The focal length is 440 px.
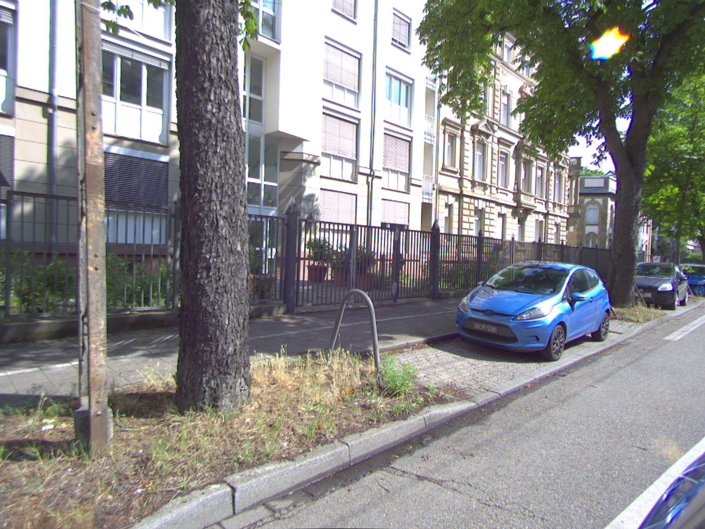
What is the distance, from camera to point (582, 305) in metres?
7.47

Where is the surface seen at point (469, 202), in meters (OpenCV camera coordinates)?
(6.72, -3.43, 25.27)

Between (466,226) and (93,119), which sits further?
(466,226)

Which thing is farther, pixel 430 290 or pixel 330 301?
pixel 430 290

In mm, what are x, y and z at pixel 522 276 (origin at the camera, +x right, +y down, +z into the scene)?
(3523, 228, 9151)

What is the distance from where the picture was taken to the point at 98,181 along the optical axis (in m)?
2.73

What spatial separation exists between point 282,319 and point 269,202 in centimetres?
903

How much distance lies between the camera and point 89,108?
8.76ft

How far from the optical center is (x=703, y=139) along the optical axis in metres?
17.4

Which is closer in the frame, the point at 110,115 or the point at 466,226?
the point at 110,115

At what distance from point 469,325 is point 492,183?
21.7 meters

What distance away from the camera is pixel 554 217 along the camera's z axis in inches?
1344

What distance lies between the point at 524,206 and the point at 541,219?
484cm

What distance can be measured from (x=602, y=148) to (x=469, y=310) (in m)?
7.77

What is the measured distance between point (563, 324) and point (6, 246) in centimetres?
1220

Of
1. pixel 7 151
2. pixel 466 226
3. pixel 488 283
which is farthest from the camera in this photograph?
pixel 466 226

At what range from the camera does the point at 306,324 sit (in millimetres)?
7962

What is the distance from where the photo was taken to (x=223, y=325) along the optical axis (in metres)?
7.48

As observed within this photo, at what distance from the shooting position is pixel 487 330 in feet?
22.9

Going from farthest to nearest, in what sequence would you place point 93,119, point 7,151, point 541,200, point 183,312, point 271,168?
point 541,200, point 271,168, point 7,151, point 183,312, point 93,119

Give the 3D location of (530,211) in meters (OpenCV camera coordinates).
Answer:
(12.55, -3.58, 31.18)

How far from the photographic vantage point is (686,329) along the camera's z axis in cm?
1019

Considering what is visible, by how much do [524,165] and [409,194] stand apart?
13076 mm
